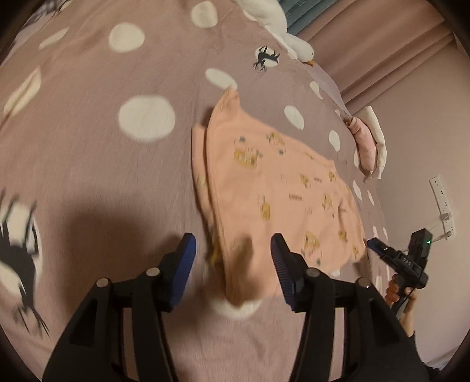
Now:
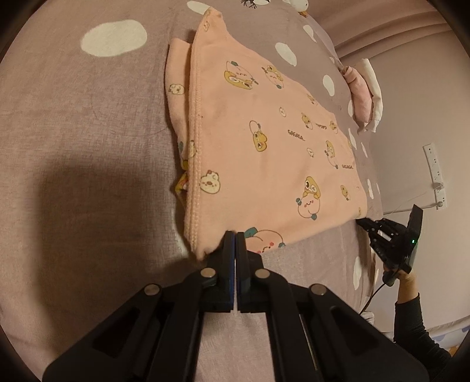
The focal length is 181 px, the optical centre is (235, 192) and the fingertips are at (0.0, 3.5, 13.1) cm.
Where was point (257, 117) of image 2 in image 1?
[262, 190]
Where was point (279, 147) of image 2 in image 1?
[281, 213]
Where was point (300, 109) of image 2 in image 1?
[299, 170]
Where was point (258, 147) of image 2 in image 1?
[263, 217]
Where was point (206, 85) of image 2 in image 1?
[221, 173]
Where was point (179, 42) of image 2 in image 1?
[198, 127]
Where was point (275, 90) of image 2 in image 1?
[278, 158]
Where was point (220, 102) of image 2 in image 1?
[232, 185]
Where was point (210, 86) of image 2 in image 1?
[224, 173]
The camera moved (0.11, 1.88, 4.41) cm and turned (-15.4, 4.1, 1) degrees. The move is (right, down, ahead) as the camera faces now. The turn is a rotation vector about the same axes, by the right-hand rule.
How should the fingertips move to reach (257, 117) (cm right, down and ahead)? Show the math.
Match in image 1: (262, 190)
Lens distortion: too large to triangulate
Depth ≈ 15.3 cm
Right of the camera ≈ 2.0 cm
Down from the camera ≈ -6.8 cm
Offset = (right, down, depth) - fingertips = (2.0, -6.8, 15.3) - (0.0, 3.5, 13.1) = (2.0, -10.3, 2.2) cm
Between the fingers? no
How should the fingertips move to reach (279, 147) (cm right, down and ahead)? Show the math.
Match in image 1: (281, 213)
Lens distortion: too large to triangulate
Depth ≈ 16.5 cm
Right of the camera ≈ 4.2 cm
Down from the camera ≈ -4.3 cm
Offset = (right, down, depth) - fingertips = (4.2, -4.3, 16.5) - (0.0, 3.5, 13.1) = (4.2, -7.8, 3.4) cm
Between the fingers? no
